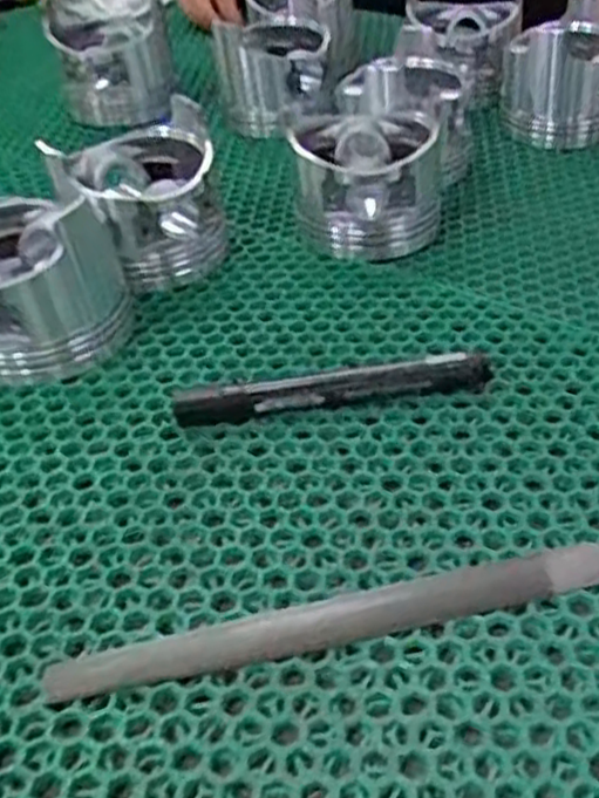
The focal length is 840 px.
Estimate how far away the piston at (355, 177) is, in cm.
49.6
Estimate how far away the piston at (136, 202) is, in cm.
47.0
